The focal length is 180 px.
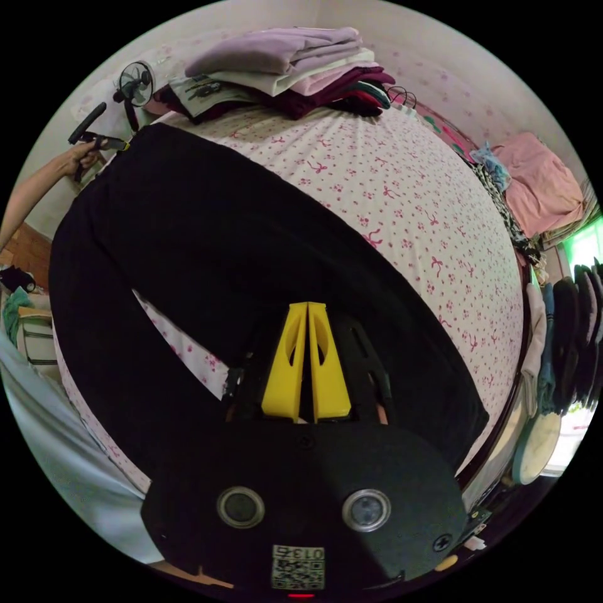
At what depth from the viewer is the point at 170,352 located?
6.66 inches

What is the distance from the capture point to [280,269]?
0.187 metres

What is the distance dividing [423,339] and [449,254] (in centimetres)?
17.9

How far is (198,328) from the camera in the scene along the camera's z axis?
17.8 cm

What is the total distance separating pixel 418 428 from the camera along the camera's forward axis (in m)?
0.186

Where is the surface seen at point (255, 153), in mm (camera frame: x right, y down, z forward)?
(-86, -277, 241)

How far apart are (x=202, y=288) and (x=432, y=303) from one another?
314 millimetres

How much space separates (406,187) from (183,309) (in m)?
0.426

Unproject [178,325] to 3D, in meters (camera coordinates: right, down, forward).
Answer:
(-0.147, 0.022, 0.176)

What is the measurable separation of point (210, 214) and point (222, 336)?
0.157 metres

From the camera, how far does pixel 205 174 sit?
207mm

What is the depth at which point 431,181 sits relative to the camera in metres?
0.284

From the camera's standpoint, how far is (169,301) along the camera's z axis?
173 mm

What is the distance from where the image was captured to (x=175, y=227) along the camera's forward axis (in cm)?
18.3

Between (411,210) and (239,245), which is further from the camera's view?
(411,210)

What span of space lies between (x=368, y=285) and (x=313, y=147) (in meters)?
0.291

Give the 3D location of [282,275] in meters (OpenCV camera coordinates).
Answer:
(-0.023, -0.034, 0.187)

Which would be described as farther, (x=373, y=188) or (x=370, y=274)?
(x=373, y=188)

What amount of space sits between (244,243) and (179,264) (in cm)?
8.5

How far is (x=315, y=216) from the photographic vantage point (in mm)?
207

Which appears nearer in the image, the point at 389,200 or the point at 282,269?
the point at 282,269
